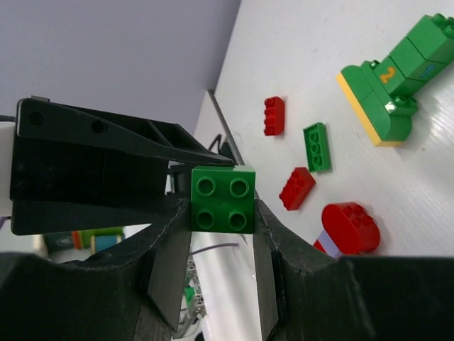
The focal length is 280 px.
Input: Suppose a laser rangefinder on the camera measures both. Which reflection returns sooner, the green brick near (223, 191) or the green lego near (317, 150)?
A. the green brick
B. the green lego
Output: A.
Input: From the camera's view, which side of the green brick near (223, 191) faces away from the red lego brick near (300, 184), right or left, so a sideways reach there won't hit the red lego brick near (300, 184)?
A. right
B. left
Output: B.
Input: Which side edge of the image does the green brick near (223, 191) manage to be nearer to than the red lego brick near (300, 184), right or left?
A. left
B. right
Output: A.
